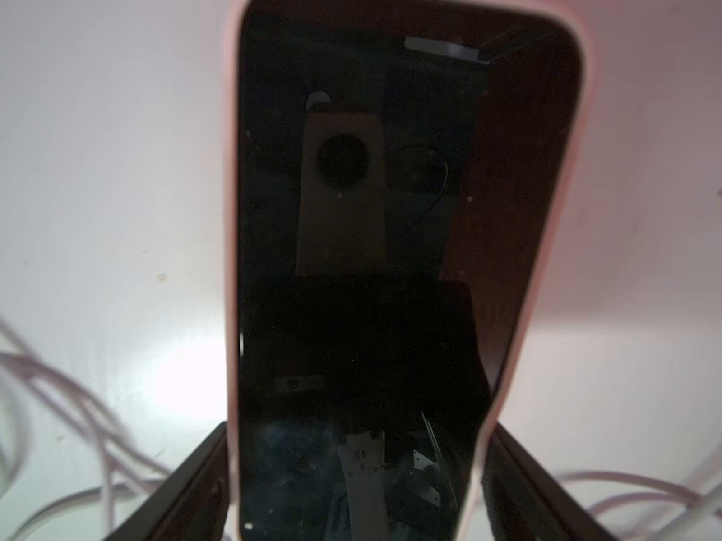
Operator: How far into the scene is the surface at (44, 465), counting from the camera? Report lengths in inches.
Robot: 5.6 in
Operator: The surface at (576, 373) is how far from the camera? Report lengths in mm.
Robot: 130 mm
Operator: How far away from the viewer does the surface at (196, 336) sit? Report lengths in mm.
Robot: 126 mm
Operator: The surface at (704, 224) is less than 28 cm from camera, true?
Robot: yep
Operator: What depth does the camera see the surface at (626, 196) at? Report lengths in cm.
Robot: 11.2 cm
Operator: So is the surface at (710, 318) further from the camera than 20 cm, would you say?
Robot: nope
